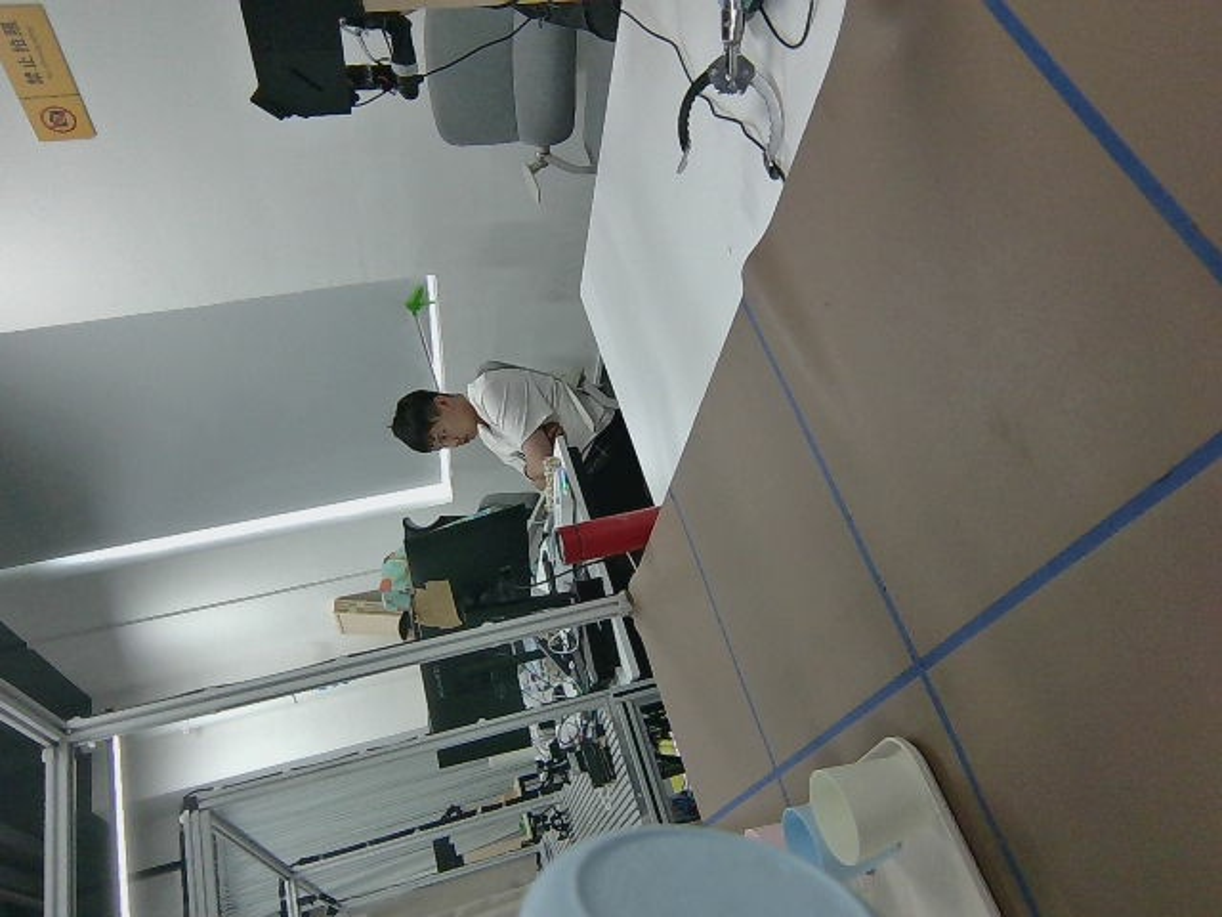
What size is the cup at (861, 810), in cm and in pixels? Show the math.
Real size ≈ 9.4 cm
Opposite edges: (817, 823), (923, 792)
Size in pixels = sqrt((923 - 817)^2 + (823 - 792)^2) = 110 px
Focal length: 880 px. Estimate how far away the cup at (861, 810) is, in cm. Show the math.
Distance from the camera = focal length * real size / size in pixels = 880 * 9.4 / 110 = 75.2 cm
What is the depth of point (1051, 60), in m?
0.47
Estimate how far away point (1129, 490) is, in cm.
48.0
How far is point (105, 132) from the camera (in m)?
2.57
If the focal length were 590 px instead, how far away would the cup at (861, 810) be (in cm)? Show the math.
Distance from the camera = focal length * real size / size in pixels = 590 * 9.4 / 110 = 50.4 cm
